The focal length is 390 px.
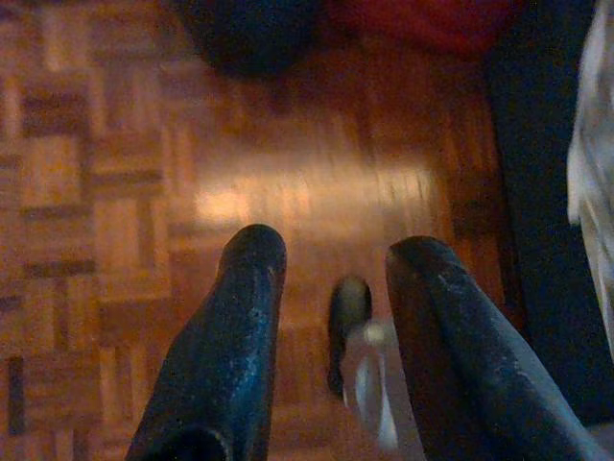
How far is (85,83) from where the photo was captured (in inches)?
27.39

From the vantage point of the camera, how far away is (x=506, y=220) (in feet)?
2.160

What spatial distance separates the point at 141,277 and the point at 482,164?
61.2 cm

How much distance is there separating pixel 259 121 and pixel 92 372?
49.9 cm

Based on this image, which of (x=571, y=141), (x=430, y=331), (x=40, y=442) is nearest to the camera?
(x=430, y=331)

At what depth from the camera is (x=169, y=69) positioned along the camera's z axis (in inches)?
27.19

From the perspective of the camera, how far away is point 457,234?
2.146ft

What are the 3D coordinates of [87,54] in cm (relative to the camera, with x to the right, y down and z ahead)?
(-40.4, -32.6, 69.4)

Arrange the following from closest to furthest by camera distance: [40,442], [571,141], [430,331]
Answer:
[430,331], [571,141], [40,442]

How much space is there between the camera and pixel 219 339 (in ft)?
0.199

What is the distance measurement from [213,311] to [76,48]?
83.0cm

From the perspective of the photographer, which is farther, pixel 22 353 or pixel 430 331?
pixel 22 353

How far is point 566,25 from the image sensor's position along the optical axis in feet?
1.542

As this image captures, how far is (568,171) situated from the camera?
1.568 feet

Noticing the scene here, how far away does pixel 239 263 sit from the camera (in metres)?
0.079

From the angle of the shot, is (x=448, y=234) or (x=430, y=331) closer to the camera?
(x=430, y=331)

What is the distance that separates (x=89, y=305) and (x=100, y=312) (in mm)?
22

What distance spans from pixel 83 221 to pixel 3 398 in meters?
0.307

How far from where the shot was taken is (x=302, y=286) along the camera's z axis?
0.639 metres

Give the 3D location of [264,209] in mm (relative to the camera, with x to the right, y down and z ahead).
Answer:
(-79, -40, 659)

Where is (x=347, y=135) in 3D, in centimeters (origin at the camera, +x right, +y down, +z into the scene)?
(6.5, -17.1, 67.6)

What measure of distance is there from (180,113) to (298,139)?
214mm

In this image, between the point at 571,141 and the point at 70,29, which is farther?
the point at 70,29
